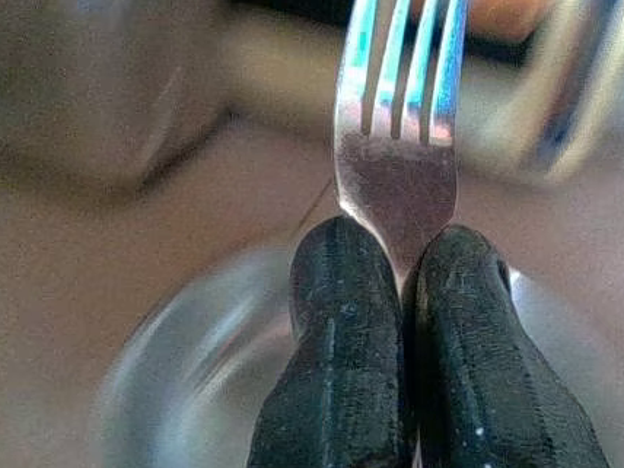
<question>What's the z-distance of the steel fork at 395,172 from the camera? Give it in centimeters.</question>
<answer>Approximately 10.5 cm.</answer>
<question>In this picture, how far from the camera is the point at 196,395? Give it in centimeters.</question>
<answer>It's 21.8 cm away.</answer>
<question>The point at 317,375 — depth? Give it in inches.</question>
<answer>It's roughly 2.5 in from the lens.</answer>
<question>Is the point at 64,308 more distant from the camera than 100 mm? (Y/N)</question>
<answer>Y</answer>
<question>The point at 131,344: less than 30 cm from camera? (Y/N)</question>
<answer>Y</answer>
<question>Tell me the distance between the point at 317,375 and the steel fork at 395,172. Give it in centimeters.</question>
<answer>Roughly 5.1 cm.</answer>
